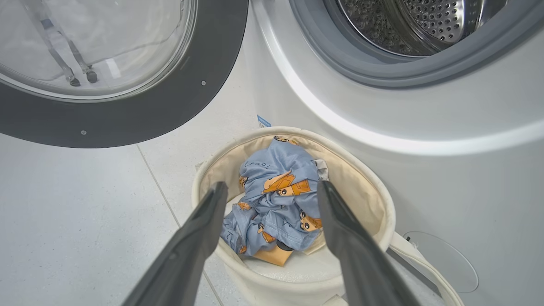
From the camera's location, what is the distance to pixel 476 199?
0.235 meters

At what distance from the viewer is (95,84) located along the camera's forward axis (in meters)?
0.314

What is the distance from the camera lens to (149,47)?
332 millimetres

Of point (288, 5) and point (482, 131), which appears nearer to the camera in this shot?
point (482, 131)

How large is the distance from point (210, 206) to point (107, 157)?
0.900m

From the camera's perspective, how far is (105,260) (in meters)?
0.500

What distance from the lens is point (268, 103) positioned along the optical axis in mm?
517

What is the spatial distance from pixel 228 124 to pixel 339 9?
23.81 inches

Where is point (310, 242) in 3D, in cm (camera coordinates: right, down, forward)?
(5.7, 13.4, 33.9)

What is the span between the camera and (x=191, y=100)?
404mm

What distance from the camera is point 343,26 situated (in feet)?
1.092

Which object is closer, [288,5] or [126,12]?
[126,12]

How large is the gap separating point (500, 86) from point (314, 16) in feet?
0.820

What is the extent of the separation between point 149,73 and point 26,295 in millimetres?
572

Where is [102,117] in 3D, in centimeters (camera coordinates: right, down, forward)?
(-26.6, -5.6, 34.8)

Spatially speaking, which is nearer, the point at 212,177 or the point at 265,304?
the point at 265,304

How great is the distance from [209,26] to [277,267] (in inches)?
14.89

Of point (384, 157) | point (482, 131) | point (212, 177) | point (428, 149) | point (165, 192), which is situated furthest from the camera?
point (165, 192)

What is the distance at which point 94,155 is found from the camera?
0.812 m

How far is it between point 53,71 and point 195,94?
0.190 m

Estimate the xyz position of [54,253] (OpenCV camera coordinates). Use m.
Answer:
(-0.537, 0.248, 0.532)

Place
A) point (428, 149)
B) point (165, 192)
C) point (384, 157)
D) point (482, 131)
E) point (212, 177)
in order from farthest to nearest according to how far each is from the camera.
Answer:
point (165, 192) → point (212, 177) → point (384, 157) → point (428, 149) → point (482, 131)

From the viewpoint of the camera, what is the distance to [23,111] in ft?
0.942
